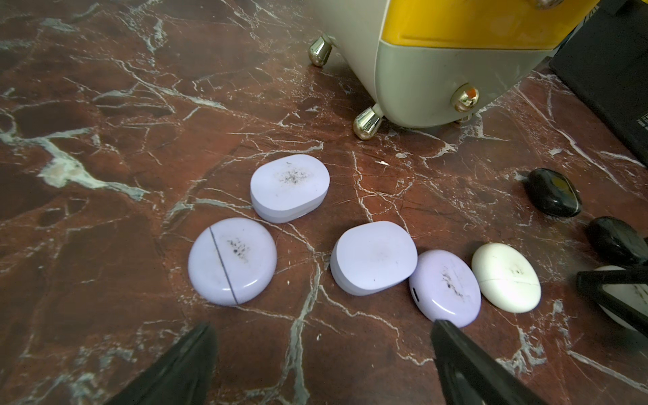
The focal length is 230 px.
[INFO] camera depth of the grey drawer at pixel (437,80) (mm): 186
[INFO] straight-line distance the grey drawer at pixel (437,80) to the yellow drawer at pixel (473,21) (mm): 40
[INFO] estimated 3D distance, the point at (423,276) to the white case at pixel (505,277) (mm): 67
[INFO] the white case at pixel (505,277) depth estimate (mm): 168
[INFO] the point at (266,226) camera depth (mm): 167
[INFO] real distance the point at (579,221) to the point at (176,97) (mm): 441
